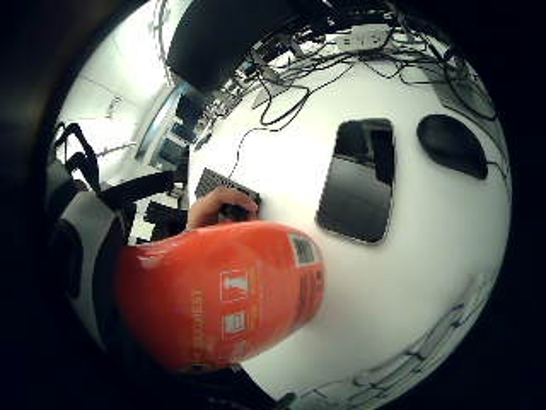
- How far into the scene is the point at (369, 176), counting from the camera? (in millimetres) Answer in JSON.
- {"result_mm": 103}
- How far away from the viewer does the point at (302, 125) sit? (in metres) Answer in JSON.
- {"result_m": 0.175}
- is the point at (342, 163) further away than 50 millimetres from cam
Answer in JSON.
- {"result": true}
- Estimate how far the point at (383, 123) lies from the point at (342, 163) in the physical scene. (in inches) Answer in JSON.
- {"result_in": 2.8}
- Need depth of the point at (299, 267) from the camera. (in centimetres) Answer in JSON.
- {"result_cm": 7.2}
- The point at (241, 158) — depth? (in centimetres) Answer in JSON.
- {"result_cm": 24.2}
